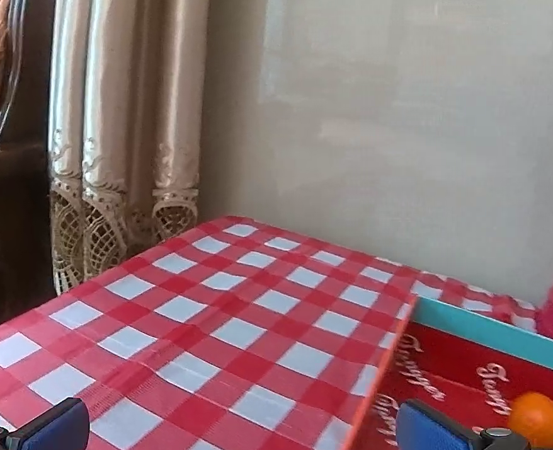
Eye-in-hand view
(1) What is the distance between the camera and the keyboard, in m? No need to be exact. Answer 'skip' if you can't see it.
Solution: skip
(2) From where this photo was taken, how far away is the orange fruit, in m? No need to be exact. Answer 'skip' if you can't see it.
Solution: about 0.24 meters
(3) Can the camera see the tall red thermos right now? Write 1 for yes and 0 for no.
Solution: 0
